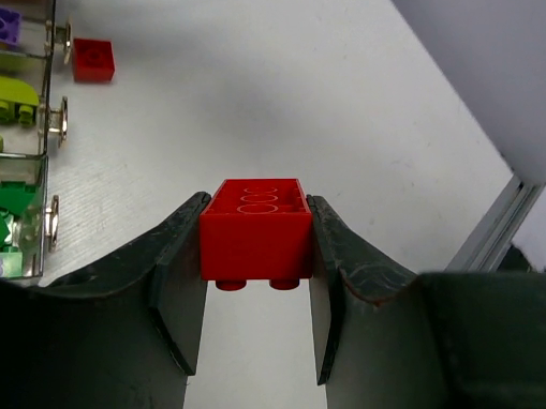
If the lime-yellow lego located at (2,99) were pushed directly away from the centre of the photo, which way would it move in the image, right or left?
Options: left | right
left

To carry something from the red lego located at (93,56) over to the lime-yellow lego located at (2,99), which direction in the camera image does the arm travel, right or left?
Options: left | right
left

